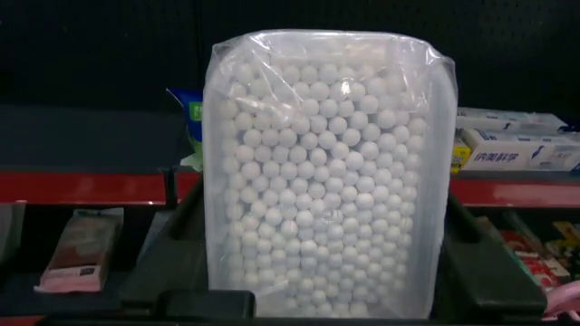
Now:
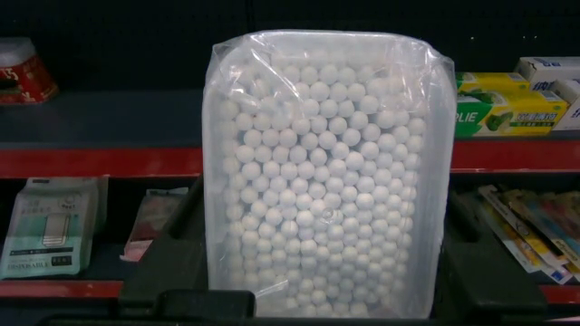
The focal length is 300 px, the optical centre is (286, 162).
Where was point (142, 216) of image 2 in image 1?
[66, 241]
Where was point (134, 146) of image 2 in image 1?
[61, 170]
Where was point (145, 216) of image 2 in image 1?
[70, 241]
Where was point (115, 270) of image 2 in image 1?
[28, 303]
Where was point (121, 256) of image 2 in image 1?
[36, 287]
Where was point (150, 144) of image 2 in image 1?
[80, 168]
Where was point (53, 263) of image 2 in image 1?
out of view
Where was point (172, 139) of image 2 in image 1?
[106, 164]
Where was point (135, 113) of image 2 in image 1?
[64, 133]
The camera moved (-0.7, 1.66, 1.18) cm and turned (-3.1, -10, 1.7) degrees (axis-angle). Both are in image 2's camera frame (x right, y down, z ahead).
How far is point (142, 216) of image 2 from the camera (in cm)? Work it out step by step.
Same point in image 1: (66, 241)
Lens distortion: small
Without the rotation = (66, 241) rotated by (3.1, 10, -1.7) degrees = (142, 222)
Shift in y = 222 - 216 = 6 px, too small to triangulate
Depth by eye: about 77.9 cm
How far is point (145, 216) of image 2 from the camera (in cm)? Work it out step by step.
Same point in image 1: (70, 241)
Lens distortion: small
Without the rotation = (70, 241) rotated by (3.1, 10, -1.7) degrees = (145, 222)
Shift in y = 222 - 216 = 6 px, too small to triangulate
Depth by eye: about 78.0 cm
